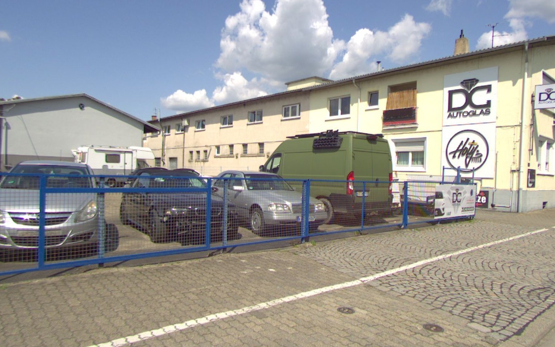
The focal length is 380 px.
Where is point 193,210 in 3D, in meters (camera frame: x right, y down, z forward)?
(-1.48, 0.64, 6.64)

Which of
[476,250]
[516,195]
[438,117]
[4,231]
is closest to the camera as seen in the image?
[4,231]

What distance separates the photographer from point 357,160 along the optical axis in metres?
10.3

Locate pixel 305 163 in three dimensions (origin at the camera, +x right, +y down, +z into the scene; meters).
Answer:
(0.83, -0.29, 11.49)

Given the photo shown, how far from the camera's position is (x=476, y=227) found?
37.2 feet

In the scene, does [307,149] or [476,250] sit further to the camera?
[307,149]

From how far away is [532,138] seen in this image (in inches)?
671

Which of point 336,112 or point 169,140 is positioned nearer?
point 336,112

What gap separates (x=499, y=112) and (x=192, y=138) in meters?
28.4

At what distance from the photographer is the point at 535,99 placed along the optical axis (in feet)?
56.1

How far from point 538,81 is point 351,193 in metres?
12.9

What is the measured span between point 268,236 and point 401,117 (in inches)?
609

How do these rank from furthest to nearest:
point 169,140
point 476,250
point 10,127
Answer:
point 169,140 > point 10,127 > point 476,250

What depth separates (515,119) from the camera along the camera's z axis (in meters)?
17.5

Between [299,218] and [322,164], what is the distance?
325cm

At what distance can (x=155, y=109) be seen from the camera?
57359mm

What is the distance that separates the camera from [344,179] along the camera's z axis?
27.8ft

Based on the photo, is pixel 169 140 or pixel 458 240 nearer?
pixel 458 240

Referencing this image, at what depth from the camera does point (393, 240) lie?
27.7ft

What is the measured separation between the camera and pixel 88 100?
3140 cm

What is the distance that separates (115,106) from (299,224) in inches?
1168

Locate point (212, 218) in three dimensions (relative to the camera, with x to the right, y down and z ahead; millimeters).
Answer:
(-1219, 806, 7036)

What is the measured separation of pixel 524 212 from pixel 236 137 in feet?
73.5
